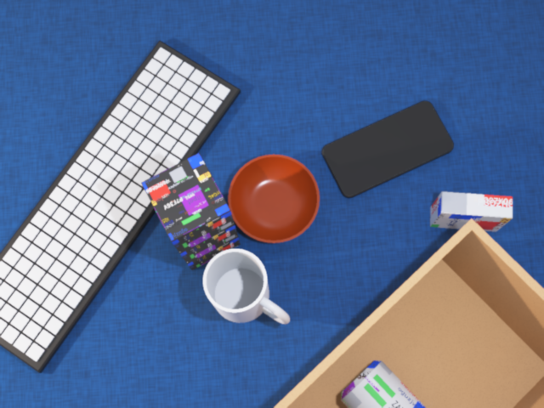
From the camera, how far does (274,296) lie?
3.185ft

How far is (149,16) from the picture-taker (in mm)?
1068

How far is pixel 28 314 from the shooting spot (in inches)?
37.54

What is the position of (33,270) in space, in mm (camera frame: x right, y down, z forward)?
(-294, 82, 967)

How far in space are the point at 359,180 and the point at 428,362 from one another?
239mm

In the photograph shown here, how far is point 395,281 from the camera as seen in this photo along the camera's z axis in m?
0.972

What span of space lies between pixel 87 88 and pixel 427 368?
567 mm

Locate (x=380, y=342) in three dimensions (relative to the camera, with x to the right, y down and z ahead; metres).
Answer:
(0.131, 0.169, 0.951)

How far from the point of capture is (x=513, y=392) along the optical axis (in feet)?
3.065

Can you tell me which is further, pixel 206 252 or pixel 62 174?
pixel 62 174

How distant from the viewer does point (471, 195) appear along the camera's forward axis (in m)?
0.920

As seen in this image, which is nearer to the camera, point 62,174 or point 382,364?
point 382,364

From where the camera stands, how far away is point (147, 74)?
3.375ft

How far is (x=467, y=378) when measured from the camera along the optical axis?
3.081ft

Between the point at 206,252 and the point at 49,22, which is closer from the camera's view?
the point at 206,252

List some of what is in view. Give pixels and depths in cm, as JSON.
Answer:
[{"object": "bowl", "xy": [274, 198], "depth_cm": 99.7}, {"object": "keyboard", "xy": [103, 201], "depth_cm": 98.7}]

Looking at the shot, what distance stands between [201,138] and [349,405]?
0.380 meters

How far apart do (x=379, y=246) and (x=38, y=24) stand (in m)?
0.548
